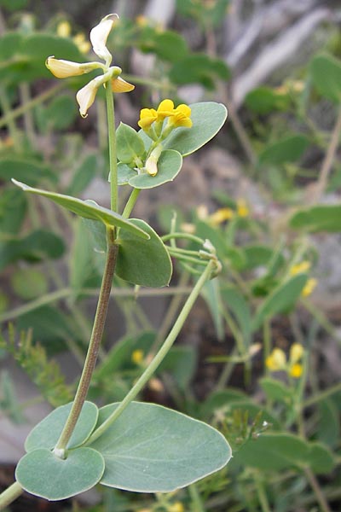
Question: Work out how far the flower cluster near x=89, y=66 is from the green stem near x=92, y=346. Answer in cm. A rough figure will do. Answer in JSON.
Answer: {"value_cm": 5}

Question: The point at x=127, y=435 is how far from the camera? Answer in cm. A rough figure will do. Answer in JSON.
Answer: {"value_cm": 18}

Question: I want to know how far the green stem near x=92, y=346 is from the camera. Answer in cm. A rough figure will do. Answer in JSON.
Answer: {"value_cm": 17}

